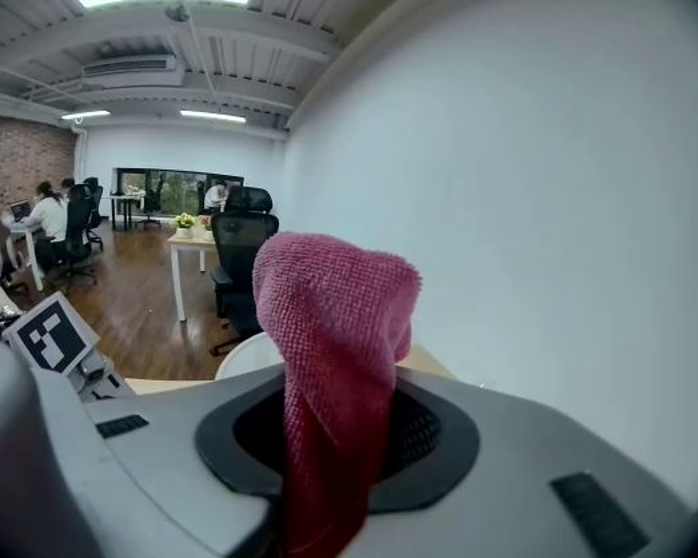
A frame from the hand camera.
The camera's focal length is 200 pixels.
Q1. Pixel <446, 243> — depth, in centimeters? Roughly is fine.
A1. Approx. 72 centimeters.

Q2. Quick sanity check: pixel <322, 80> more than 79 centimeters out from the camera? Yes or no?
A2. Yes.

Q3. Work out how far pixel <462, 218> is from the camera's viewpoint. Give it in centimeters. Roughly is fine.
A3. Approx. 66 centimeters.

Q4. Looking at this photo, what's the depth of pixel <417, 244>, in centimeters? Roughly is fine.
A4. Approx. 85 centimeters.

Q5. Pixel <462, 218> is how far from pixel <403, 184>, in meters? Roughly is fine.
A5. Approx. 0.38 meters.

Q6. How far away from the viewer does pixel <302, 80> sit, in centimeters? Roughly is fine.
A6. Approx. 222 centimeters.

